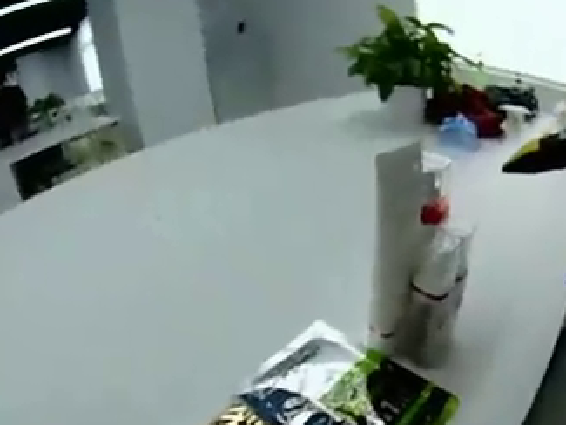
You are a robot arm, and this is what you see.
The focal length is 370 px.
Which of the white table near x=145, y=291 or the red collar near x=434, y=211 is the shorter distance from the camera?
The red collar
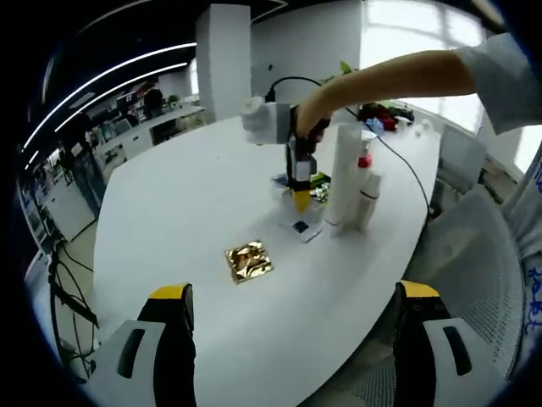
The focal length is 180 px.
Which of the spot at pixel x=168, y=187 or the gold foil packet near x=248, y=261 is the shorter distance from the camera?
The gold foil packet near x=248, y=261
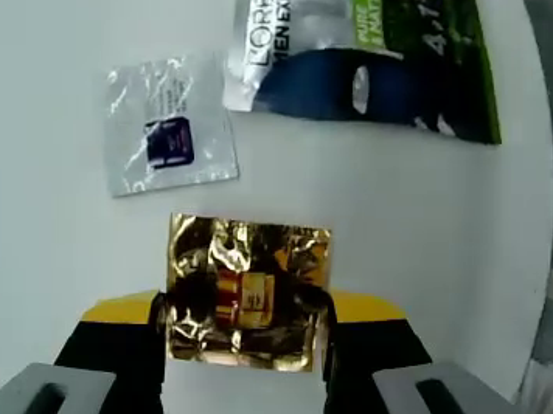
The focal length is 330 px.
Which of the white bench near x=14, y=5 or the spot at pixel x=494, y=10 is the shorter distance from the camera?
The white bench near x=14, y=5
